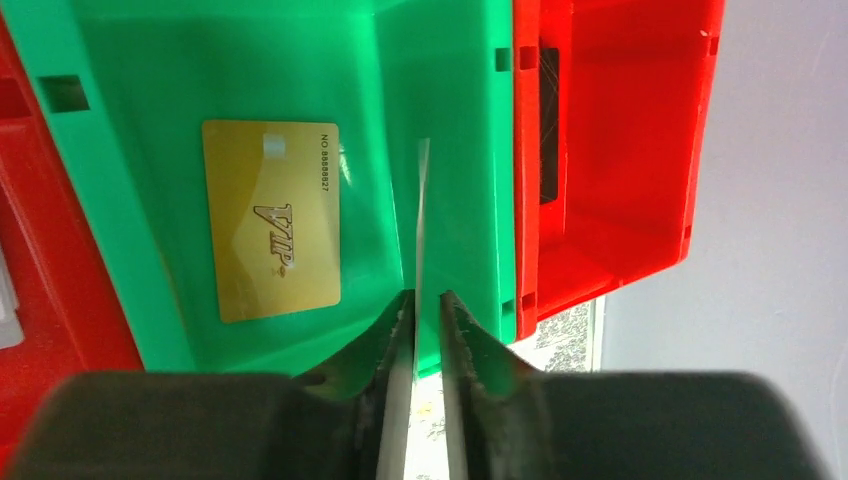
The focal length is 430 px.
The tan credit card: how wide? Answer: 5.3 centimetres
what is distance of the tan credit card to the camera Answer: 18.1 centimetres
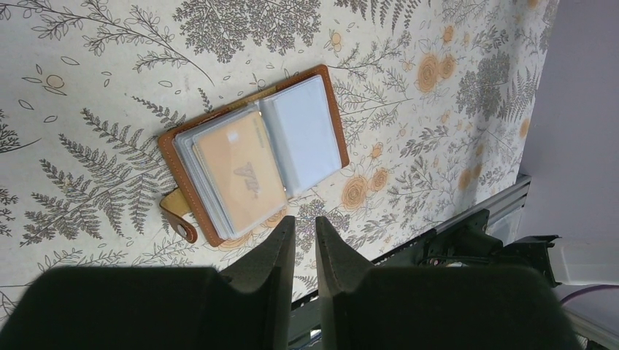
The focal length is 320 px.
The gold card: how wide? Answer: 5.4 centimetres
what is distance of the card holder seen at (306,163) to the camera Answer: 28.6 centimetres
